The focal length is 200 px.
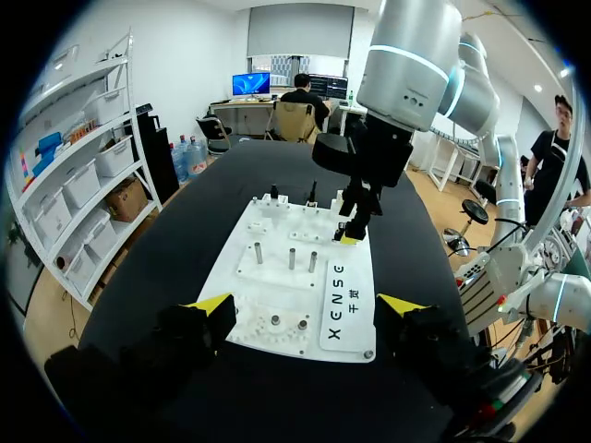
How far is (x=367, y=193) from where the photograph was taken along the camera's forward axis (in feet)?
0.780

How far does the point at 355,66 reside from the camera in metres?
2.331

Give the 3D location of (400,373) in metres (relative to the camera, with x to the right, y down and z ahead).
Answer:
(0.124, 0.191, 0.174)

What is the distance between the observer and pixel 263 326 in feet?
0.670

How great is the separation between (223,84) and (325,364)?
327.4 cm

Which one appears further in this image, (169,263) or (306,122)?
(306,122)

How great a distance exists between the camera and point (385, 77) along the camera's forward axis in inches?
5.37

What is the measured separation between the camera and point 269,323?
19.7 centimetres

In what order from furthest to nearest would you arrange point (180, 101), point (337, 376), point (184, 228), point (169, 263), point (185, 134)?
1. point (185, 134)
2. point (180, 101)
3. point (184, 228)
4. point (169, 263)
5. point (337, 376)

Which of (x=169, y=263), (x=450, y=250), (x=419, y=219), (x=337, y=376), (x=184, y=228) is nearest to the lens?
(x=337, y=376)

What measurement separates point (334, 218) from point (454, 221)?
6.939 ft

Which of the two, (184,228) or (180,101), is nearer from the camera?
(184,228)

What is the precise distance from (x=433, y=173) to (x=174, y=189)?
3564 mm

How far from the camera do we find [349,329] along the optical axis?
0.224 metres

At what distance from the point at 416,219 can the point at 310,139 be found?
74.84 inches

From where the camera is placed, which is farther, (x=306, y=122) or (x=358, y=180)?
(x=306, y=122)

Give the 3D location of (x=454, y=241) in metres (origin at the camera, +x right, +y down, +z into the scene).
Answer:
(1.394, 0.144, 1.408)

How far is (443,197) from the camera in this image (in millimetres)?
2104

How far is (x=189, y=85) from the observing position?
61.53 inches

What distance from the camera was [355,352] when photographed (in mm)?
200

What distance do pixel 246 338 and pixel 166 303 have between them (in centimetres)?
14.3

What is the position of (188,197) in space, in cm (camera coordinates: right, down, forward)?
(-30.1, -7.5, 43.9)

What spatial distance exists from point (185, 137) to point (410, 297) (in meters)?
2.543
